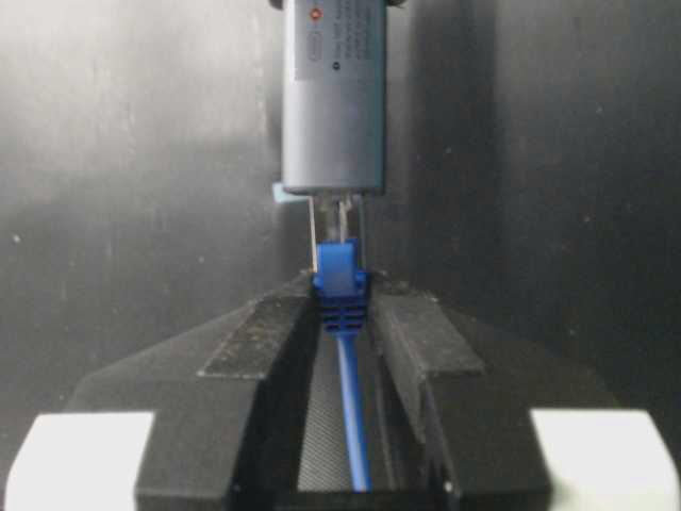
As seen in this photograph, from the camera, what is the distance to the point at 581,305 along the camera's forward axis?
0.208m

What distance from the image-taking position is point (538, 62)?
216 millimetres

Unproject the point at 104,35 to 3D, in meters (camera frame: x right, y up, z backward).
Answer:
(-0.077, 0.077, -0.231)

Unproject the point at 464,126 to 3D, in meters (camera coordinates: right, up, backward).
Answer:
(0.040, 0.044, -0.216)

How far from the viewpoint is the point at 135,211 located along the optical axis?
0.224m

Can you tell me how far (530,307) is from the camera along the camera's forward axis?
0.209 meters

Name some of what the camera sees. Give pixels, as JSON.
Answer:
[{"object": "lan cable", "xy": [341, 279]}]

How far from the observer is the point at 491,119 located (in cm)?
21.6

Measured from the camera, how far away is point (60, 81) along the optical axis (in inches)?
9.12

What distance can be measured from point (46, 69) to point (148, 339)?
0.098m

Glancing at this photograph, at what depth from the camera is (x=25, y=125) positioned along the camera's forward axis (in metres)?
0.232

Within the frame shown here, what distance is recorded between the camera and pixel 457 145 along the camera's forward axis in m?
0.216

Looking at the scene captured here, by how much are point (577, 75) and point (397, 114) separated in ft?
0.186

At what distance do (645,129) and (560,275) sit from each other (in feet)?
0.170

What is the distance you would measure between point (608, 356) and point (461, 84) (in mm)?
94
